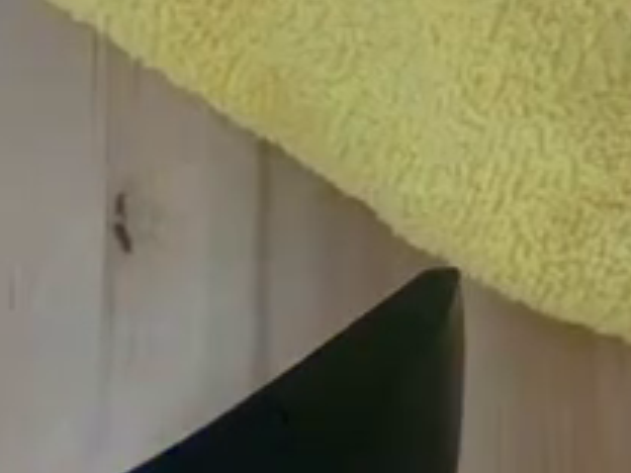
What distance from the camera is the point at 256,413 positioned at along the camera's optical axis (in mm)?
75

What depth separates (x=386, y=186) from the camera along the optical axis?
0.17m

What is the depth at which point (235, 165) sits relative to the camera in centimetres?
18.4

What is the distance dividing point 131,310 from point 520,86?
78 millimetres

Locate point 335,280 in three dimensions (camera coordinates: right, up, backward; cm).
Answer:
(0.4, -0.8, -17.9)

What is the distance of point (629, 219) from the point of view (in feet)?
0.53

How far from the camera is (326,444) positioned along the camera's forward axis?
6.9 cm

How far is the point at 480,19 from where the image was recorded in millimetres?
169

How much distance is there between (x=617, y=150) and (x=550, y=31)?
0.95 inches

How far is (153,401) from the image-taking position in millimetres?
180

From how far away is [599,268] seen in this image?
160mm

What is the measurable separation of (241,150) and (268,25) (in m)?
0.02

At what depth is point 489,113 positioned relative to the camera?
167mm

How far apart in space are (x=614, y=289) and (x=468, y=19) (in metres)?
0.05

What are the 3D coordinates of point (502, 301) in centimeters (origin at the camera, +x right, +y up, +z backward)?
(3.3, -1.2, -17.4)

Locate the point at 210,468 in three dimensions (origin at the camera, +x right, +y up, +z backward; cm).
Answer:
(-0.6, -1.5, -6.7)
